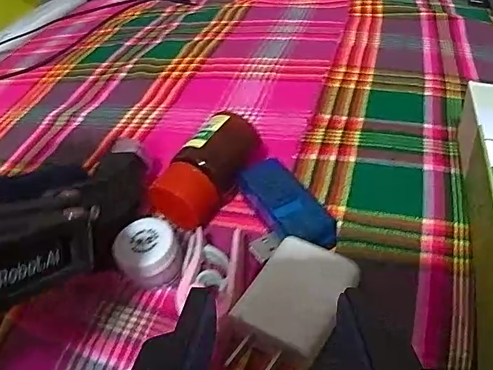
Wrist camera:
* **width of the red cap:** 3 centimeters
* **the red cap camera distance:** 18 centimeters
* **the blue USB stick camera range:** 19 centimeters
* **the white round lid distance from lens:** 17 centimeters
